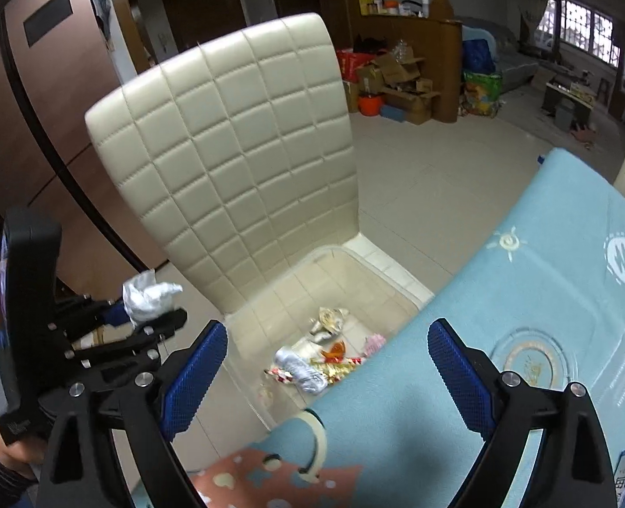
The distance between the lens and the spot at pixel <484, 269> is 21.2 cm.
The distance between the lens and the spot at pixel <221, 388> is 92.9 cm.
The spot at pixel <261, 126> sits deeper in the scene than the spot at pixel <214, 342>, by 27.6 cm.
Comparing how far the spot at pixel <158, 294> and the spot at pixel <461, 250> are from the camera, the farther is the spot at pixel <461, 250>.
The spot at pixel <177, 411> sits 6.4 cm from the camera.
